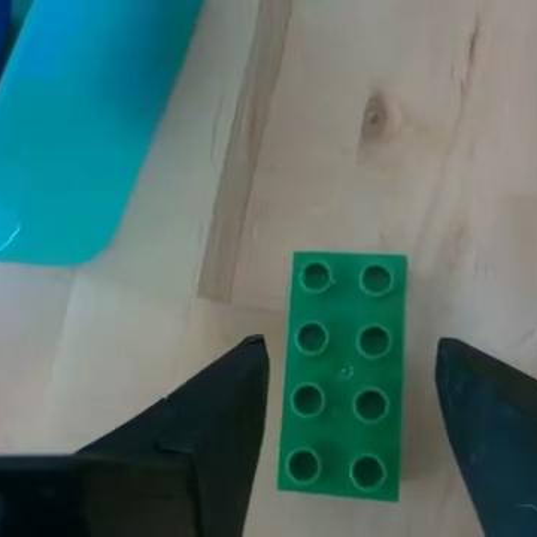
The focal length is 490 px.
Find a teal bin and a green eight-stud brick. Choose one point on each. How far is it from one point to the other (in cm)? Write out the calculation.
Teal bin: at (23, 203), depth ≈ 11.6 cm
Green eight-stud brick: at (340, 442), depth ≈ 12.0 cm
Difference in the image plane ≈ 9.7 cm
Depth difference = 12.0 - 11.6 = 0.4 cm
Total distance = sqrt(difference in the image plane^2 + depth difference^2) = sqrt(9.7^2 + 0.4^2) = 9.7 cm
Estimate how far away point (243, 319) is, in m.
0.152
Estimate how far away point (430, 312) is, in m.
0.144
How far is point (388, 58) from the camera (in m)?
0.160
